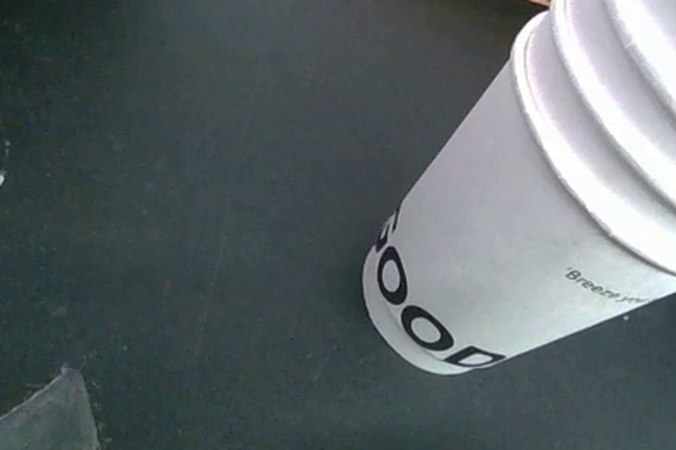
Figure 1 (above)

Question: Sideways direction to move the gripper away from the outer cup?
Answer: Left

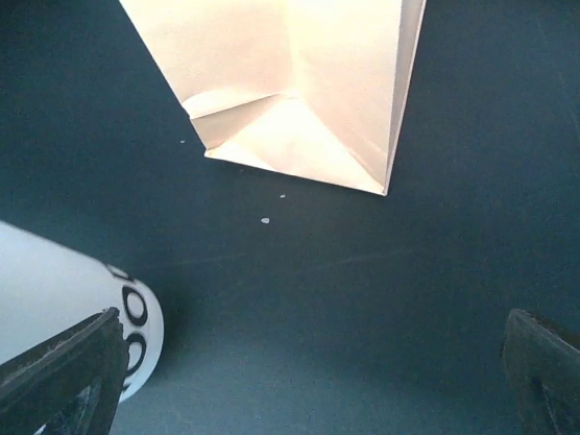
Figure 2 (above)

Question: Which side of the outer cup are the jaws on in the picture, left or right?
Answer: Right

